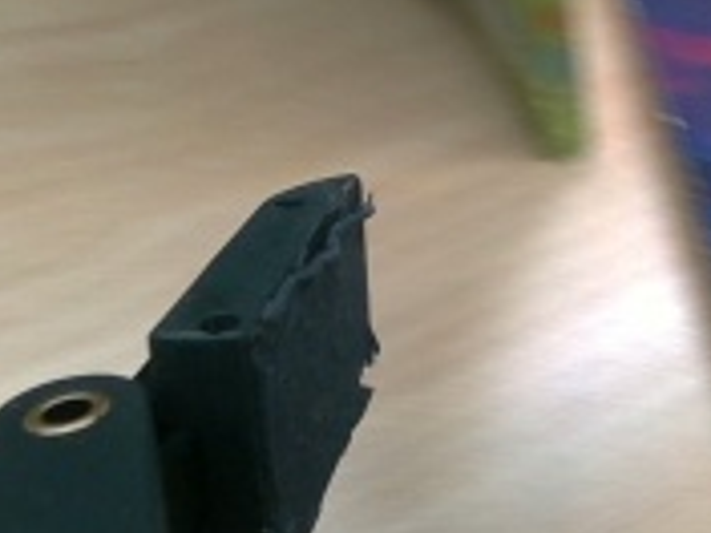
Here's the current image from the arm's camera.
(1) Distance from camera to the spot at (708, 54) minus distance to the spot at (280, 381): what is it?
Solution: About 0.125 m
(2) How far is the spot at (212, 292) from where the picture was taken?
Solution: About 0.072 m
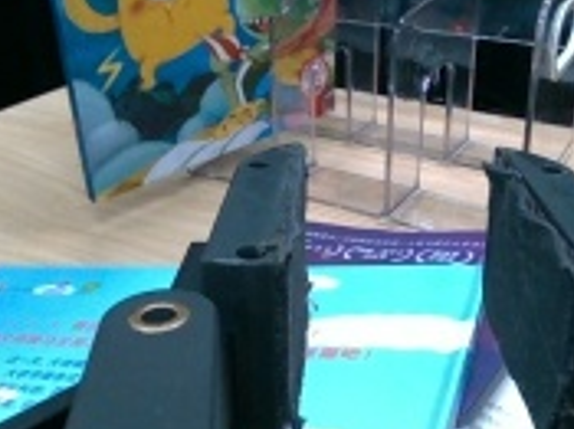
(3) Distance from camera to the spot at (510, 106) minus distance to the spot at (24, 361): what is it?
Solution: About 1.795 m
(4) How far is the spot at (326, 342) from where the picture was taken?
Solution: About 0.261 m
